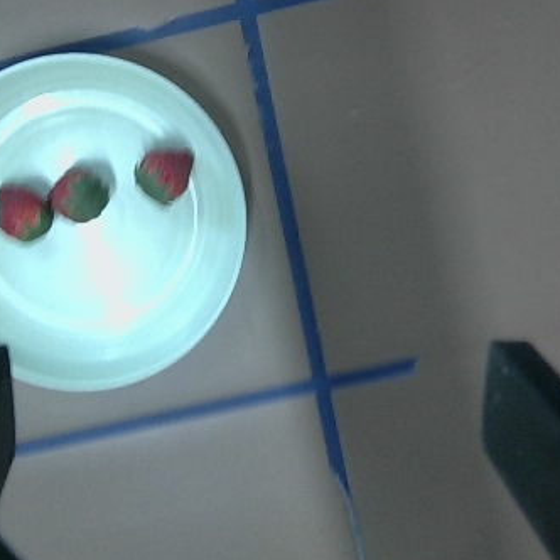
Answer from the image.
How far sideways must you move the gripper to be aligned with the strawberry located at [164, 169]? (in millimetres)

33 mm to the left

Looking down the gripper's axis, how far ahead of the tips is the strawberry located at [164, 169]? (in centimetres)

29.1 cm

